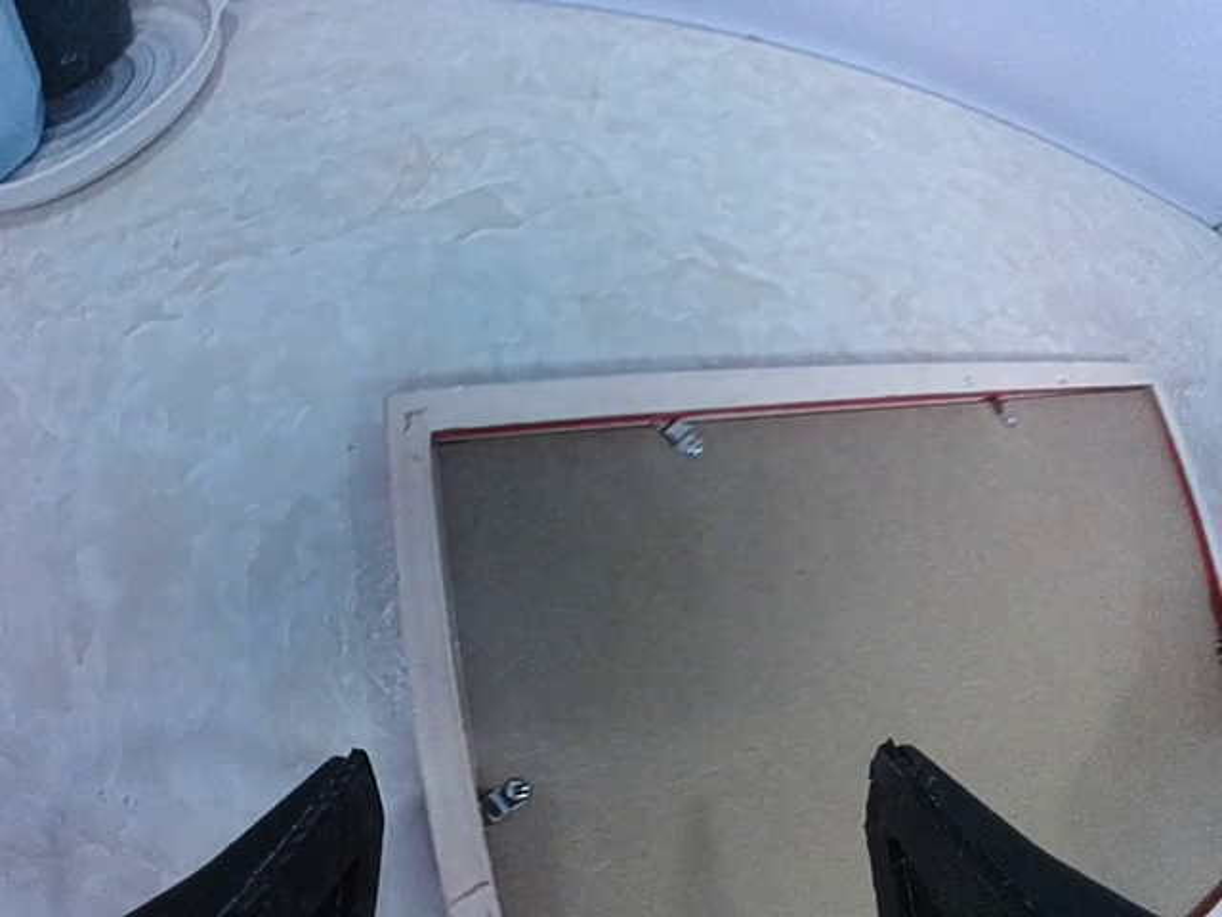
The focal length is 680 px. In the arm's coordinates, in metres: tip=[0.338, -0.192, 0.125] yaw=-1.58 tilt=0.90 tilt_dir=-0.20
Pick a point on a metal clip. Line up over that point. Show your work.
Metal clip: pixel (499, 803)
Where the gripper would land: (539, 769)
Gap right in the image ≈ -0.013 m
Gap up in the image ≈ -0.011 m
Image right, in the arm's axes = (cos(yaw), sin(yaw)) = (cos(-1.58), sin(-1.58)) = (-0.009, -1.000)
Image up, in the arm's axes = (-sin(yaw), cos(yaw)) = (1.000, -0.009)
Move = gap right * image right + gap up * image up = -0.013 * (-0.009, -1.000) + (-0.011) * (1.000, -0.009) = (-0.011, 0.013) m
New position = tip + move = (0.338, -0.192) + (-0.011, 0.013) = (0.327, -0.179) m
Length of the move = sqrt((-0.011)^2 + 0.013^2) = 0.017 m
Lined up before the move (within 0.02 m)? 0.017 < 0.02, so yes
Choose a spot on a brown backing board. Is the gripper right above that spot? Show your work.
Brown backing board: pixel (697, 639)
Where the gripper would land: (539, 769)
Gap right in the image ≈ 0.052 m
Gap up in the image ≈ 0.041 m
Image right, in the arm's axes = (cos(yaw), sin(yaw)) = (cos(-1.58), sin(-1.58)) = (-0.009, -1.000)
Image up, in the arm's axes = (-sin(yaw), cos(yaw)) = (1.000, -0.009)
Move = gap right * image right + gap up * image up = 0.052 * (-0.009, -1.000) + 0.041 * (1.000, -0.009) = (0.041, -0.052) m
New position = tip + move = (0.338, -0.192) + (0.041, -0.052) = (0.379, -0.244) m
Length of the move = sqrt(0.041^2 + (-0.052)^2) = 0.066 m
Lined up (within 0.02 m)? 0.066 >= 0.02, so no
